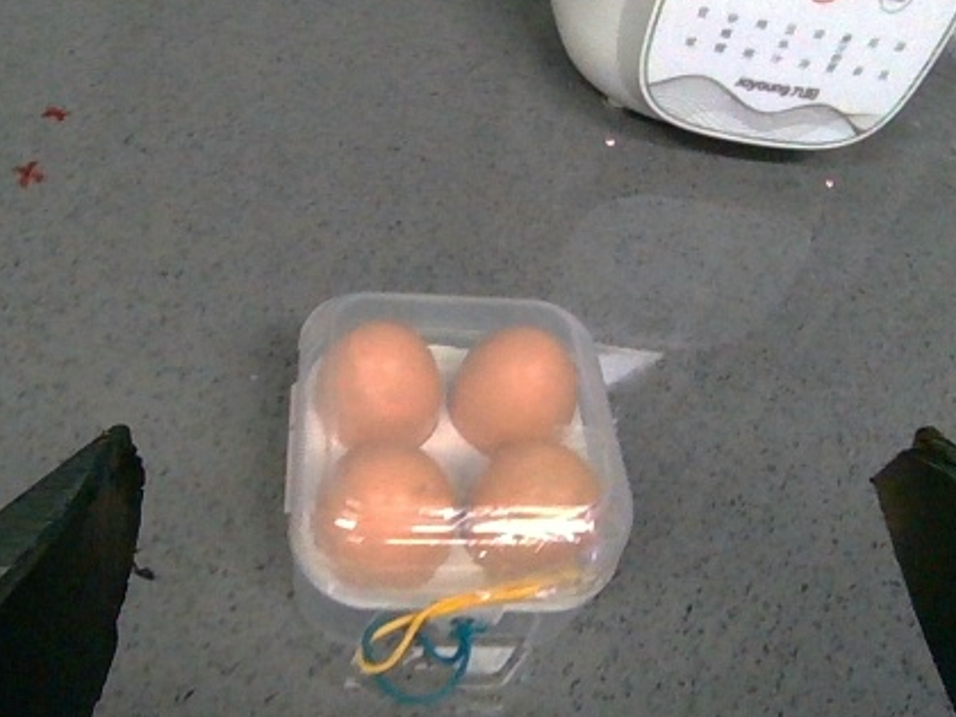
Question: Tell me the distance from the viewpoint to the egg at pixel <513, 394>. (in centimeters) Round it. Say it as you would aloud.
Answer: twenty-nine centimetres

Question: Work out how far the box is from the camera's viewpoint. (in centimeters) Round it. Say it as you would aloud.
Answer: twenty-seven centimetres

Question: In the real world, how wide is the egg at pixel <513, 394> (centimeters)? Round it. Say it as you would aloud.
Answer: four centimetres

